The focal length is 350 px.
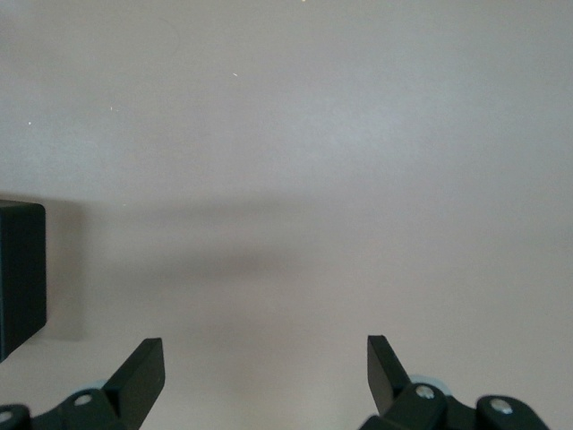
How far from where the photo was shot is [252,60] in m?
0.530

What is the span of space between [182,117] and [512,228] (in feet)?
1.832

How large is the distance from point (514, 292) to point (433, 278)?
13.6 cm

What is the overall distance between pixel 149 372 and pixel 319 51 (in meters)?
0.508

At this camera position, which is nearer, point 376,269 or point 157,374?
point 157,374

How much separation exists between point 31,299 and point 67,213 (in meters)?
0.152

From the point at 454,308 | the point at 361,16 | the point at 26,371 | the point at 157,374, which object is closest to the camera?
the point at 157,374

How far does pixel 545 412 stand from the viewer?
1.973 ft

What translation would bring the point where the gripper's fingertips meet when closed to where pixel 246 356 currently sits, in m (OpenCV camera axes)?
(-0.064, 0.189, 0.448)

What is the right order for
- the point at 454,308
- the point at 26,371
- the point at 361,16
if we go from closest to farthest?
1. the point at 361,16
2. the point at 454,308
3. the point at 26,371

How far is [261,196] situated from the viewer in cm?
56.4

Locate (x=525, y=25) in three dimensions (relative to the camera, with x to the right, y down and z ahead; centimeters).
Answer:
(34.8, -28.0, 50.4)

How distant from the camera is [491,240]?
1.829 ft

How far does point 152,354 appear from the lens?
0.137 m

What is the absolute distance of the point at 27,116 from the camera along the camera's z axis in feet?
1.840

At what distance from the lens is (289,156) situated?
0.551 meters

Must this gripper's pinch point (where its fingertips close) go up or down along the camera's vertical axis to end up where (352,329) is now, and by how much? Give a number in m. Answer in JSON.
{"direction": "down", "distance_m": 0.134}

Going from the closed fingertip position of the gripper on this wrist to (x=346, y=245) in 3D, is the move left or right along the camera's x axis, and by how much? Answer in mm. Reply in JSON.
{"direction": "right", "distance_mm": 106}

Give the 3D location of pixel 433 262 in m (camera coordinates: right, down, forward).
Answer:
(0.238, 0.075, 0.568)

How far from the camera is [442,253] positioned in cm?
56.5

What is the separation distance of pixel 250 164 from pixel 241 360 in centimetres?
34.5

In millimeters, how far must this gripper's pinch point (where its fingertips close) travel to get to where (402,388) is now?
70

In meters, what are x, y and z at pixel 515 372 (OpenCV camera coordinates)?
(0.391, 0.269, 0.592)

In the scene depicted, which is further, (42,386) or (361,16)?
(42,386)

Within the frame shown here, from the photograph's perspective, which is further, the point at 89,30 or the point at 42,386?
the point at 42,386

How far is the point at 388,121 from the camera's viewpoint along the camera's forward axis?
0.535 m

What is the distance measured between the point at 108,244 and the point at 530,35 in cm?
74.0
